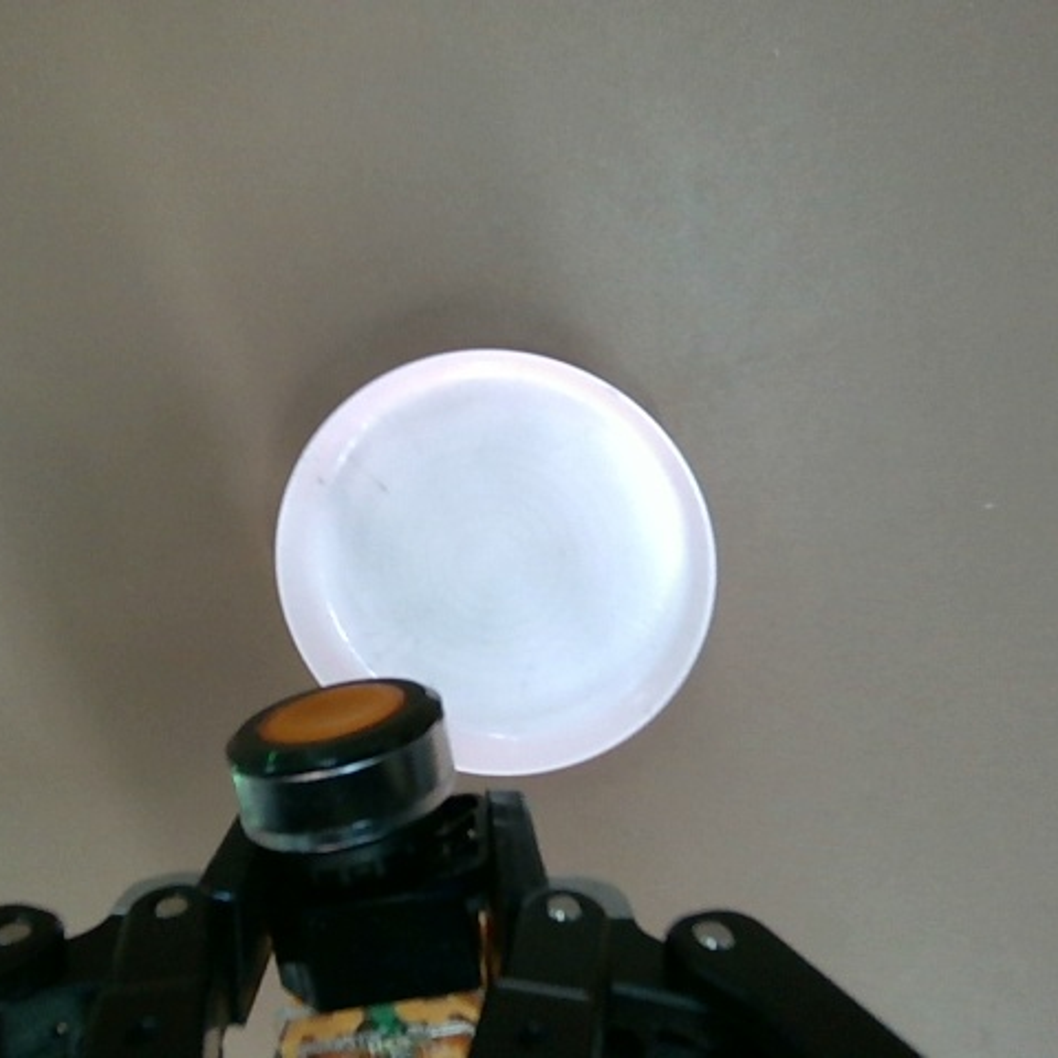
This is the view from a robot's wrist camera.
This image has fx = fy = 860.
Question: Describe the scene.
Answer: A round, shallow white dish with a pale pink rim sits on a plain grey-brown surface. In front of it, black gripper jaws hold a dark and silvery cylindrical object with an orange top.

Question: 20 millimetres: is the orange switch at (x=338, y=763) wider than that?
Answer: yes

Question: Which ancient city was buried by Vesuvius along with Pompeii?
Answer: Herculaneum.

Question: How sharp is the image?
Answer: The image is a little soft and grainy, with the white area looking very bright.

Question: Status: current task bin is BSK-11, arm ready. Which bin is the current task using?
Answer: The current task bin is BSK-11.

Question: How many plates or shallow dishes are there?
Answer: Just one.

